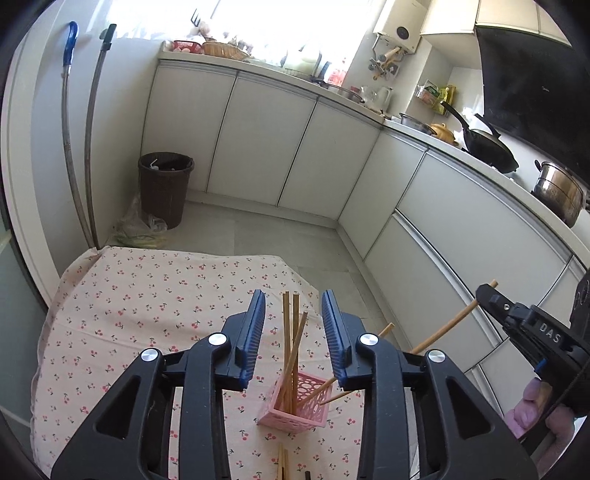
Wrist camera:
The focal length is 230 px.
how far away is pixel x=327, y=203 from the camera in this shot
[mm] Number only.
1335
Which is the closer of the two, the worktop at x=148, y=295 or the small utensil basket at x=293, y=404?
small utensil basket
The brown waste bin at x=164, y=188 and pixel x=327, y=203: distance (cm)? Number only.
90.2
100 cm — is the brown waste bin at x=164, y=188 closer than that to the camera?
Yep.
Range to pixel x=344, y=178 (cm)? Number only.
124.7
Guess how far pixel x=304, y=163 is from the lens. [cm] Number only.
114.8
